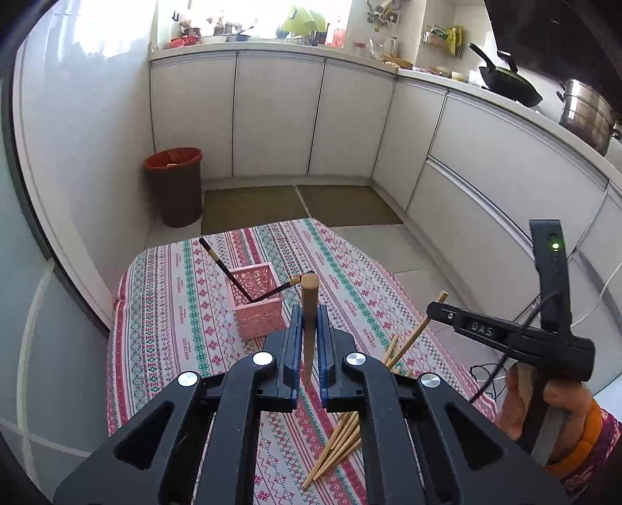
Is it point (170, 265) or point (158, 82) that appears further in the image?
point (158, 82)

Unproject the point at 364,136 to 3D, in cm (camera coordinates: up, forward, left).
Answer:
(64.9, 118.7, -29.3)

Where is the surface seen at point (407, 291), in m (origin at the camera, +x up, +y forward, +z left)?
(-0.144, 0.868, -0.374)

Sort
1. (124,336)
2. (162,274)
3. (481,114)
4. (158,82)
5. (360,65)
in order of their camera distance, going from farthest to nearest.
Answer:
(360,65), (158,82), (481,114), (162,274), (124,336)

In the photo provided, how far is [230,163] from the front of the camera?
110.3 centimetres

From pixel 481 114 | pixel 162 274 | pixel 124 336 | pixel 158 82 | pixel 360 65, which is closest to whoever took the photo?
pixel 124 336

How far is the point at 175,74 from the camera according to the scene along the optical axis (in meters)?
0.691

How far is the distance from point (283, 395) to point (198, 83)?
1.163 metres

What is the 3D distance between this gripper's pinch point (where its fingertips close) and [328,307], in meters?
0.330

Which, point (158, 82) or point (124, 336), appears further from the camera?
point (158, 82)

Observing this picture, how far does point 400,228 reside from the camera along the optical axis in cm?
117.8

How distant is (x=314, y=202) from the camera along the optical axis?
1.235m

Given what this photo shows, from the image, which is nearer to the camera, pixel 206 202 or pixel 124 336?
pixel 124 336

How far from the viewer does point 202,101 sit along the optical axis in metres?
0.833

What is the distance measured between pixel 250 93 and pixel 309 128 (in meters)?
0.348

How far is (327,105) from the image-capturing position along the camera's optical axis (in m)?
1.016

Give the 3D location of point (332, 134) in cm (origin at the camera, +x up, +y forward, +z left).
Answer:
(62.5, 113.6, -10.9)

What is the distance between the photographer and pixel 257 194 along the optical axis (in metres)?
1.216

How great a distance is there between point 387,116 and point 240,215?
946 millimetres

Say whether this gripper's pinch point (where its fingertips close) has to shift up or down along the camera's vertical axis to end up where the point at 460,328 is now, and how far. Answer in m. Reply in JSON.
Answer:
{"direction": "down", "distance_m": 0.021}

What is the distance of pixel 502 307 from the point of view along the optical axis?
0.628 meters

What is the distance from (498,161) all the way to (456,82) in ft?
1.188

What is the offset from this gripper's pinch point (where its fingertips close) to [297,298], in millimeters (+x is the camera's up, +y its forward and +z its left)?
(-50, 328, 26)

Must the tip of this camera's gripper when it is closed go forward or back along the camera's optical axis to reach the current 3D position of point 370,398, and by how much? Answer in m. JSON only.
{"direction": "back", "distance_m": 0.075}

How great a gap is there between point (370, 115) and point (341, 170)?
370 millimetres

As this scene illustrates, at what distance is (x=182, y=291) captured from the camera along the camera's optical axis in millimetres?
424

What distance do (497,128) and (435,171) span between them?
0.370 metres
